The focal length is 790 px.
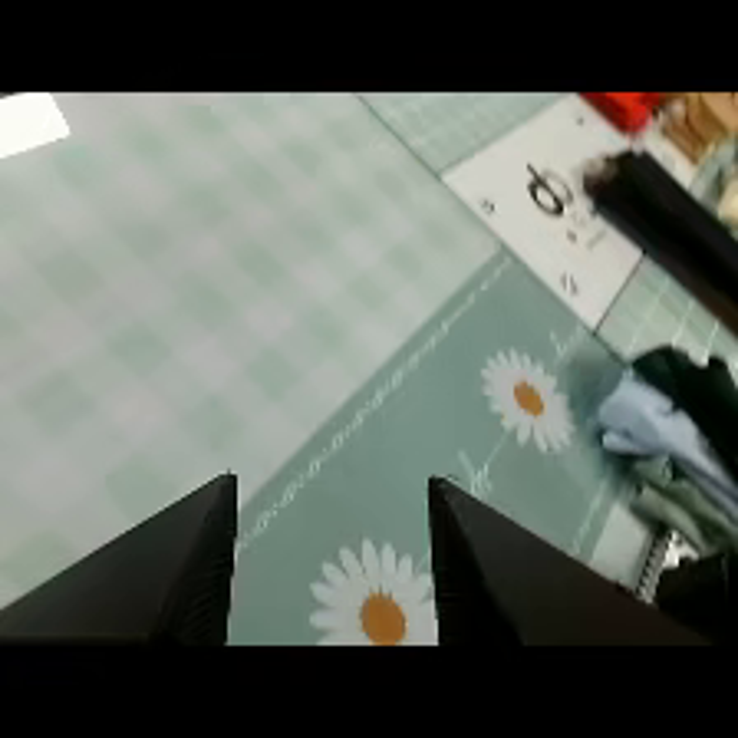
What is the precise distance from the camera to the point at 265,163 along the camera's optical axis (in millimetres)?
750

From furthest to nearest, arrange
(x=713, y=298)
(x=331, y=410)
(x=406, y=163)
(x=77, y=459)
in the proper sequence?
(x=713, y=298) → (x=406, y=163) → (x=331, y=410) → (x=77, y=459)

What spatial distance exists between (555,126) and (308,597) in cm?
87.7

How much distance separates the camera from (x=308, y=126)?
0.820 m

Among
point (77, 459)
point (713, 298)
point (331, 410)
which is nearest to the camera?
point (77, 459)

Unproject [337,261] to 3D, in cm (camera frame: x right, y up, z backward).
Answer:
(-0.6, 11.1, -73.1)

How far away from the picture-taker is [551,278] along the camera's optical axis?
3.027 ft

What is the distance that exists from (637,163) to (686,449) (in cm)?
54.9

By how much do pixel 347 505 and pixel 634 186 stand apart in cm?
77.8

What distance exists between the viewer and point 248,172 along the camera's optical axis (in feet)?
2.394

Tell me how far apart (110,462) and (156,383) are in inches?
2.85

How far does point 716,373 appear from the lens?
81.3 cm

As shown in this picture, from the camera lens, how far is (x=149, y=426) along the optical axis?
1.767ft

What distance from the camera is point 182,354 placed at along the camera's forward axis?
0.584 metres

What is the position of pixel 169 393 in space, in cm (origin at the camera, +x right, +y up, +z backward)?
(-12.3, -0.8, -56.0)

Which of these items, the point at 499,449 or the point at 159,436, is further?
the point at 499,449

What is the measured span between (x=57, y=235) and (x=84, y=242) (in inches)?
0.75

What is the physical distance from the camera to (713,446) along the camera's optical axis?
2.592ft

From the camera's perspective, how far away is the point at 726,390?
2.621 feet

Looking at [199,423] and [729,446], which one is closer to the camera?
[199,423]

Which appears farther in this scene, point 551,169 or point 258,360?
point 551,169

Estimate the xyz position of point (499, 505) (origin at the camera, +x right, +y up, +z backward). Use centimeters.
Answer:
(13.3, -10.6, -67.8)

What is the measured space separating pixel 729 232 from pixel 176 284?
93.6 centimetres
